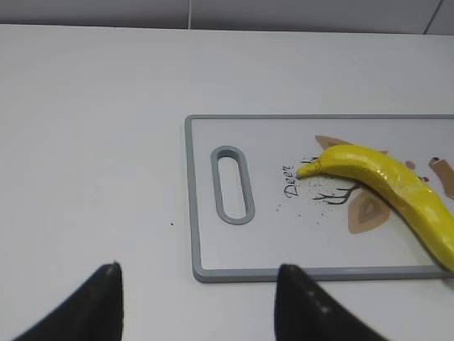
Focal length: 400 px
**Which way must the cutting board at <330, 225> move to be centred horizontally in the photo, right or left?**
left

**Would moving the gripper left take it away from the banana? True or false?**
true

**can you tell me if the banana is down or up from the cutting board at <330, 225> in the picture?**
up

